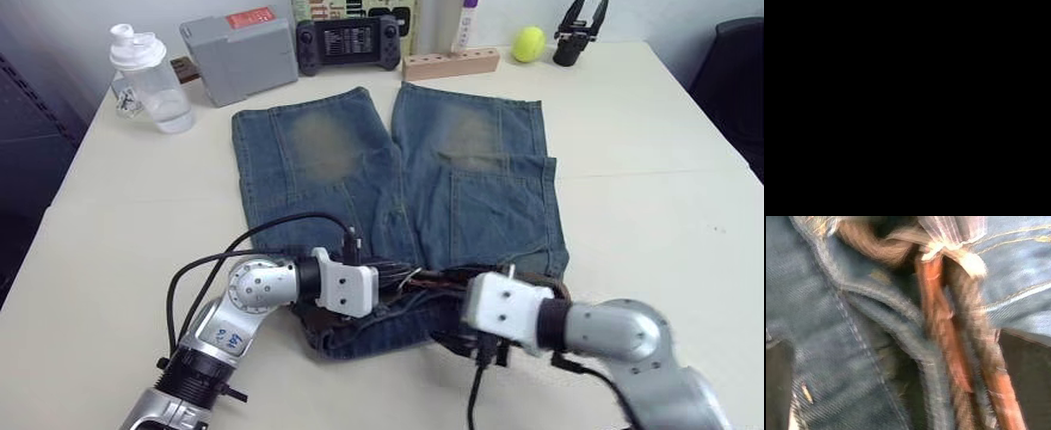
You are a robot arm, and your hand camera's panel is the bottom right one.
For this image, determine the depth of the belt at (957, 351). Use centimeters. 12.5 centimeters.
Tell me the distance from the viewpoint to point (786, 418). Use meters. 0.082 meters.
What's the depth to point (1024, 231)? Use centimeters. 21.8 centimeters.
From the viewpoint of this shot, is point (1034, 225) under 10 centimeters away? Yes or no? No.
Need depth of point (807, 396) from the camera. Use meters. 0.118 meters.
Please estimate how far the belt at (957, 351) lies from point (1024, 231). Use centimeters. 13.1 centimeters.
